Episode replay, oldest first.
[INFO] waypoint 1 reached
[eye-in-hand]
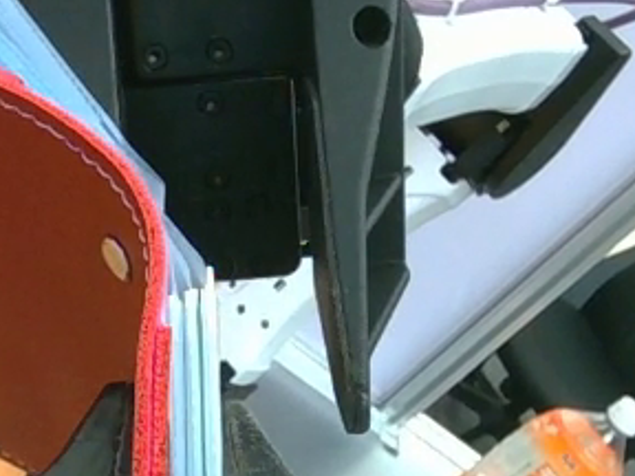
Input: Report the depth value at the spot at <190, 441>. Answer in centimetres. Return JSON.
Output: {"estimate_cm": 10.4}
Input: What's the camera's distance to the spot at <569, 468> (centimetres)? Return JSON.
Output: {"estimate_cm": 87.6}
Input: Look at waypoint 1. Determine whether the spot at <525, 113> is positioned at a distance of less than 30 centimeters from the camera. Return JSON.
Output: {"estimate": false}
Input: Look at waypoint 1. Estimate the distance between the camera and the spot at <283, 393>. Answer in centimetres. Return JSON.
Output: {"estimate_cm": 92.1}
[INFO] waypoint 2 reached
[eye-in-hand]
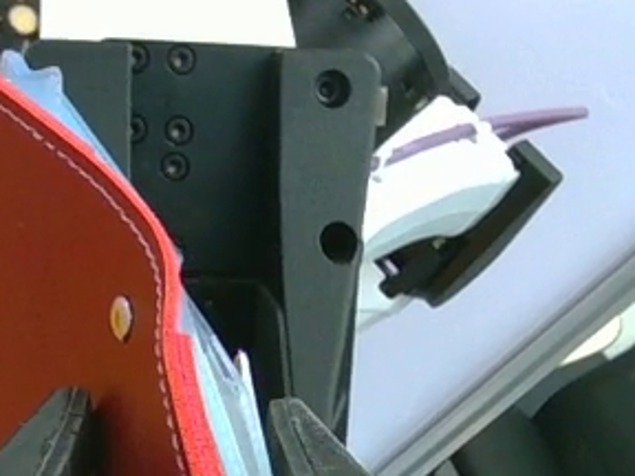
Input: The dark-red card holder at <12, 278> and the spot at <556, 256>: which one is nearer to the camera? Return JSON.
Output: {"estimate": "dark-red card holder at <12, 278>"}
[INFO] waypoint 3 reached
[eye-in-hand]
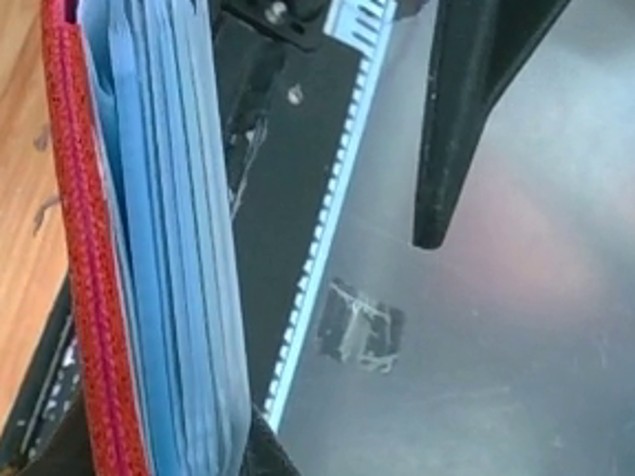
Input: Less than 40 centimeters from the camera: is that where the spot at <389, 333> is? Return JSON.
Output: {"estimate": false}
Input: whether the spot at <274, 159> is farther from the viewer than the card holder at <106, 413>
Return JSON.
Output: {"estimate": true}
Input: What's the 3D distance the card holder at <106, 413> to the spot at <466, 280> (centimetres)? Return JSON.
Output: {"estimate_cm": 56.4}
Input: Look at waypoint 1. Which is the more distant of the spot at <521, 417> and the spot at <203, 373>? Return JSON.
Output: {"estimate": "spot at <521, 417>"}
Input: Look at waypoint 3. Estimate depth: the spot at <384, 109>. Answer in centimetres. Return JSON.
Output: {"estimate_cm": 62.4}
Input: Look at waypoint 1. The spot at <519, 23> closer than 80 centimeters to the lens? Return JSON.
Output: {"estimate": true}
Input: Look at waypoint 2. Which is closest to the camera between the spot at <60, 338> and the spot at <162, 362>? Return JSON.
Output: {"estimate": "spot at <162, 362>"}
